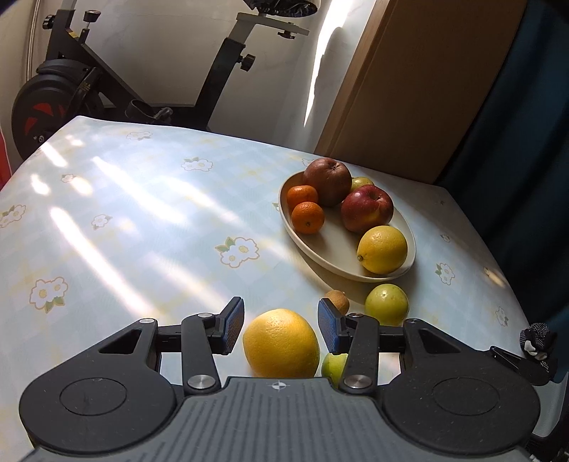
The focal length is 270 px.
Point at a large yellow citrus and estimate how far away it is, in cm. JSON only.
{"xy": [281, 343], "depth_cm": 16.3}
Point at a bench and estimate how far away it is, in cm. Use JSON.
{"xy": [142, 220], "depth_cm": 26.6}
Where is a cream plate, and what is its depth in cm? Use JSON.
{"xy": [334, 249], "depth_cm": 31.2}
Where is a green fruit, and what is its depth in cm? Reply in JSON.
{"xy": [387, 304], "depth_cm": 23.1}
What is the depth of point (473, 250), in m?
0.425
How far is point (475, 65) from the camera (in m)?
0.346
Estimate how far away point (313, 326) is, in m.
0.238
